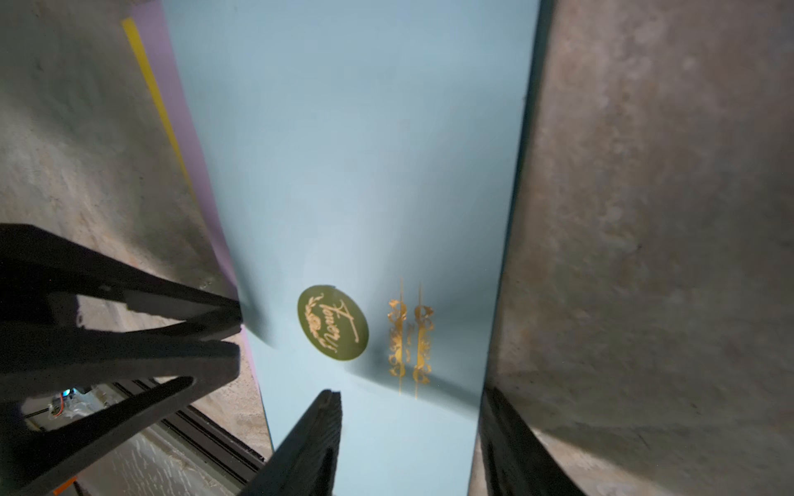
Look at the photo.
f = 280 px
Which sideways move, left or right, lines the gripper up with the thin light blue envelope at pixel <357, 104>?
left
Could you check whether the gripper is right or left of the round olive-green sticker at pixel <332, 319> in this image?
right
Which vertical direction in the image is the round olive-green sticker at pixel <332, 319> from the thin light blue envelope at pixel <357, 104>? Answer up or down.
down
